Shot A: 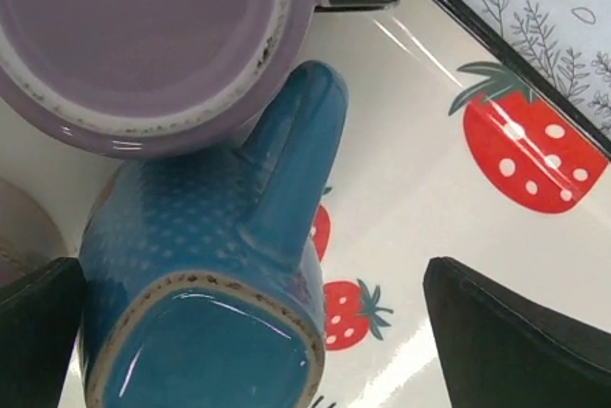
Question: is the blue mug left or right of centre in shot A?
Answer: left

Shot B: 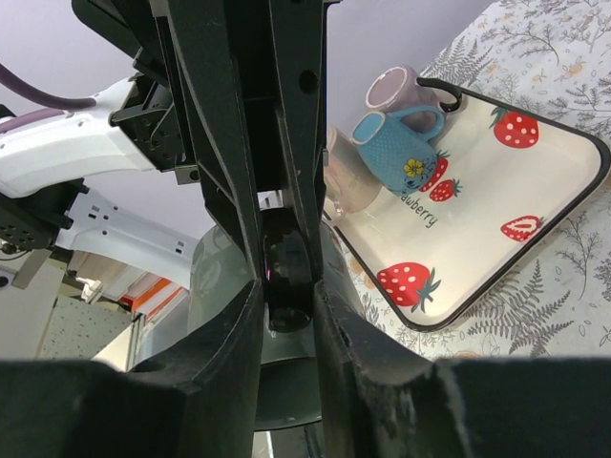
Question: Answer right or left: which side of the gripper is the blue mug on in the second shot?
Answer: right

